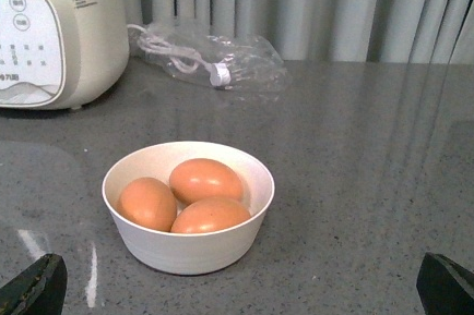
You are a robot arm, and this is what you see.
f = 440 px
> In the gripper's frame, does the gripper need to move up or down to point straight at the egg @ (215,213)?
Down.
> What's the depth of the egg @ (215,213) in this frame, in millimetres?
About 275 mm.
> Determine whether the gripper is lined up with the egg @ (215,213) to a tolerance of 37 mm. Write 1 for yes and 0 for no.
0
